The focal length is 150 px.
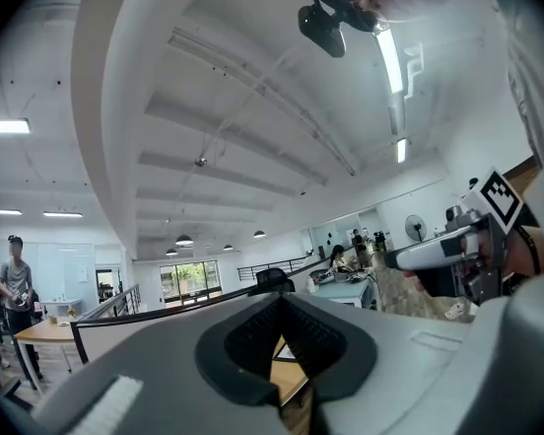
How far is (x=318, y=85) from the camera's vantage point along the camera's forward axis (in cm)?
174.9

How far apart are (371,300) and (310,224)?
3.873 metres

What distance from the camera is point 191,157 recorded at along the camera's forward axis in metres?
3.047

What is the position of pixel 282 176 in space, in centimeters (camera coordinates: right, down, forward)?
(32.0, -132.5, 466.5)

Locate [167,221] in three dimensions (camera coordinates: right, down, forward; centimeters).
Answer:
(-366.6, 11.8, 469.4)

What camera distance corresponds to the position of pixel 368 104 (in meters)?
2.043

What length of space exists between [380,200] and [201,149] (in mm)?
5280

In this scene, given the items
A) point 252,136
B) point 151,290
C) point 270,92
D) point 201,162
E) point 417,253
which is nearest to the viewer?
point 417,253

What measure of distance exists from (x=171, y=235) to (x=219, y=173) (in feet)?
13.203

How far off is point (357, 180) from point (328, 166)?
1194 millimetres

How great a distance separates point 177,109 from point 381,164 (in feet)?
18.313

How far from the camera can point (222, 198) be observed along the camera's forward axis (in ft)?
16.985

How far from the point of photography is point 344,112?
2288mm

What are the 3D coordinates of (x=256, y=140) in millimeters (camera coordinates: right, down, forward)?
(-337, -1623, 2970)

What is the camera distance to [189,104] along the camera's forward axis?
1.826 m

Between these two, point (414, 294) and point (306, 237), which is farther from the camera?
point (306, 237)

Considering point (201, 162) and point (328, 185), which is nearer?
point (201, 162)

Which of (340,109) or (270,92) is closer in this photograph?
(270,92)

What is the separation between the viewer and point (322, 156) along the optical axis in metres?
3.902

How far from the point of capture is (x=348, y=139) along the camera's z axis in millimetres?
3065

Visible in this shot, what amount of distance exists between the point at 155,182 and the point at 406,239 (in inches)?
295.74

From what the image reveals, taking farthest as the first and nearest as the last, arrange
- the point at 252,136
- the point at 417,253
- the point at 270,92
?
the point at 252,136 → the point at 270,92 → the point at 417,253

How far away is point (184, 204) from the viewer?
180.61 inches
